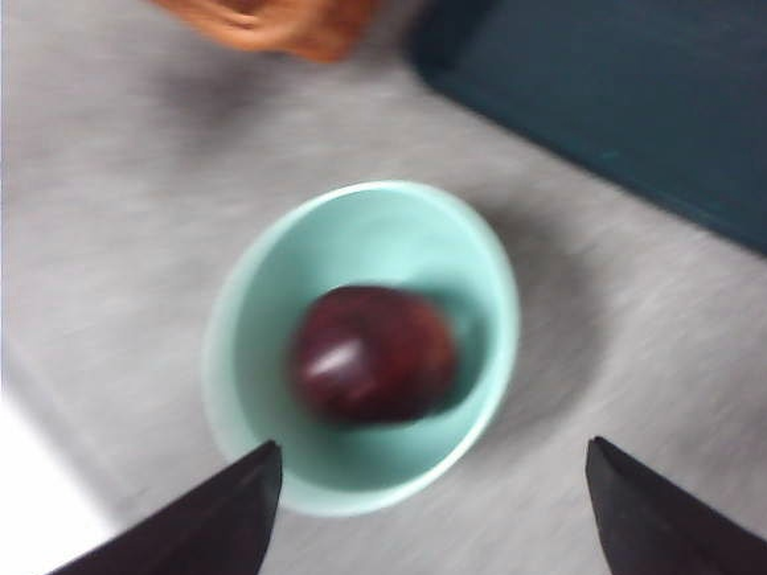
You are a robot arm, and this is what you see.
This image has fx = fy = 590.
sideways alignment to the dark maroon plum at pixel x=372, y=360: 0.02m left
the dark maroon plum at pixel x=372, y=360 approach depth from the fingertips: 0.09m
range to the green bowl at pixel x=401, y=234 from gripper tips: 0.14m
